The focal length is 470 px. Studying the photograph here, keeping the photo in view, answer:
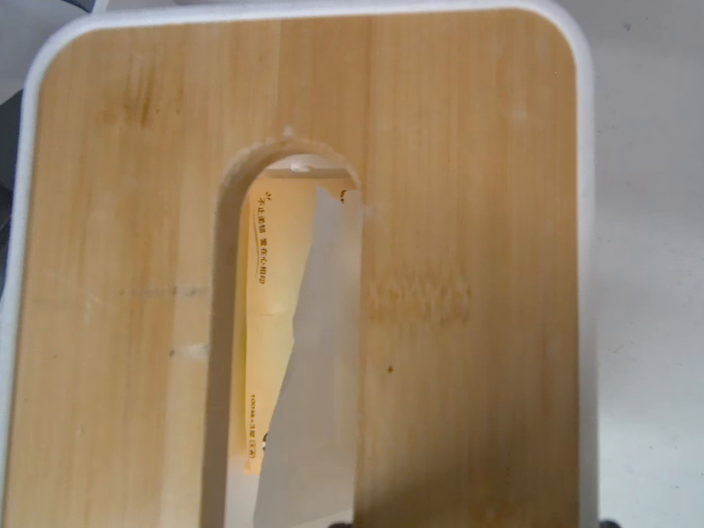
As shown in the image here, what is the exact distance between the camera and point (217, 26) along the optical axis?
112 millimetres

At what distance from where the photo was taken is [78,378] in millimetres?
111

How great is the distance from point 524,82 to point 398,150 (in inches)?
1.09

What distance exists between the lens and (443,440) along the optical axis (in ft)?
0.279

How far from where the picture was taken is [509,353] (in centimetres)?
8.3

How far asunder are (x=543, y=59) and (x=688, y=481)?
0.236 metres

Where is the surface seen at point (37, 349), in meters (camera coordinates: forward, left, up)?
(0.113, 0.061, -0.016)

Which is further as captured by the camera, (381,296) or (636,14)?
(636,14)

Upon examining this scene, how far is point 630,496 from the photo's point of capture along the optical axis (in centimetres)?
21.9

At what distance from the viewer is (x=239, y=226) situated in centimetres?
11.3

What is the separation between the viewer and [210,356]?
10.5 cm

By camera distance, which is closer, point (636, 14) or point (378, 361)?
point (378, 361)

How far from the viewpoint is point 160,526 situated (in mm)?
102

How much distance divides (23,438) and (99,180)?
51 mm

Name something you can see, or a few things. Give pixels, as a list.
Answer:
- tissue paper [268, 297]

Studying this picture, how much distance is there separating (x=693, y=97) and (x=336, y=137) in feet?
0.757

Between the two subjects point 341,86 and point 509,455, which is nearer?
point 509,455

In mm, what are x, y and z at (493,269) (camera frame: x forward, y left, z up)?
(86, -27, -1)
